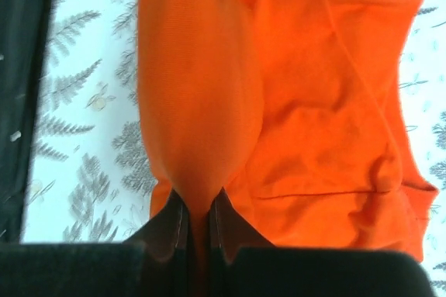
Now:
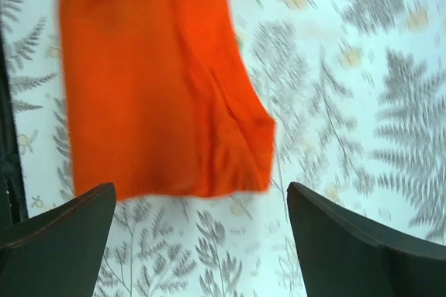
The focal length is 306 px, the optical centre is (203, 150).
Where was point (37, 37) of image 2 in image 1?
[85, 79]
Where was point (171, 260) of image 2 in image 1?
out of view
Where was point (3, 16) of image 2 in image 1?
[52, 44]
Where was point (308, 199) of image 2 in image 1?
on the gripper
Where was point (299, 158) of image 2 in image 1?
out of view
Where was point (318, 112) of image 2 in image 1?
hidden
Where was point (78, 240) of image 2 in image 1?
on the gripper
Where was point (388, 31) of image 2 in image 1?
out of view
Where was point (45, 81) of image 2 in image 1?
[80, 131]
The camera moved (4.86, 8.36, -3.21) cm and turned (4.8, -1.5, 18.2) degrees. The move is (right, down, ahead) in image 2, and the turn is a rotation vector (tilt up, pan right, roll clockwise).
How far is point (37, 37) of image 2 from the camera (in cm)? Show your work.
In image 1: (85, 79)
Lens distortion: small
Corrected for the turn = (85, 79) rotated by (-4.8, 1.5, -18.2) degrees = (83, 144)
Disparity in y = 144 - 37 = 107 px
Pixels from centre = 144 - 150 = -6 px
Depth = (focal length × move down - pixels from centre × move ahead) / disparity = (306 × 8.36 - (-6) × (-3.21)) / 107 = (2558.16 - 19.26) / 107 = 2538.9 / 107 = 23.7 cm
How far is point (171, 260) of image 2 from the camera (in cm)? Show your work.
In image 1: out of view, so can't triangulate
Depth ≈ 24.7 cm
